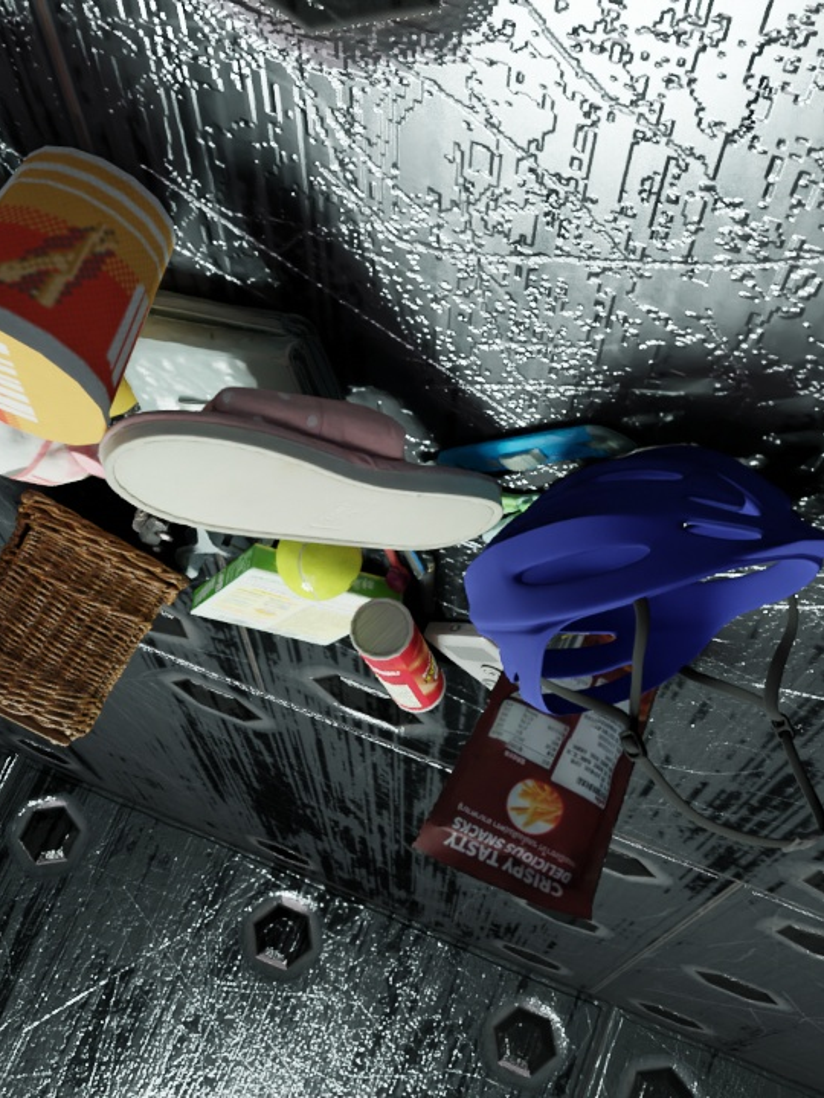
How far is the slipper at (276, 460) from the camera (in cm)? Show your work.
Edges: (99, 444), (500, 493)
True size across the line of sight ~ 23.8 cm
Apparent size = sqrt((500 - 99)**2 + (493 - 444)**2) = 404 px
Focal length ~ 1400 px
Distance from the camera = focal length * true size / apparent size = 1400 * 23.8 / 404 = 82.5 cm
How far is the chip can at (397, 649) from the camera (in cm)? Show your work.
Edges: (366, 601), (430, 711)
True size across the line of sight ~ 10.7 cm
Apparent size = sqrt((430 - 366)**2 + (711 - 601)**2) = 127 px
Distance from the camera = focal length * true size / apparent size = 1400 * 10.7 / 127 = 118.0 cm
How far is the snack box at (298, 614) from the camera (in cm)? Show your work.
Edges: (189, 610), (396, 594)
True size across the line of sight ~ 17.5 cm
Apparent size = sqrt((396 - 189)**2 + (610 - 594)**2) = 208 px
Distance from the camera = focal length * true size / apparent size = 1400 * 17.5 / 208 = 117.8 cm
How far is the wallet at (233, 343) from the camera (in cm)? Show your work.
Edges: (126, 373), (330, 366)
True size across the line of sight ~ 12.6 cm
Apparent size = sqrt((330 - 126)**2 + (373 - 366)**2) = 204 px
Distance from the camera = focal length * true size / apparent size = 1400 * 12.6 / 204 = 86.5 cm
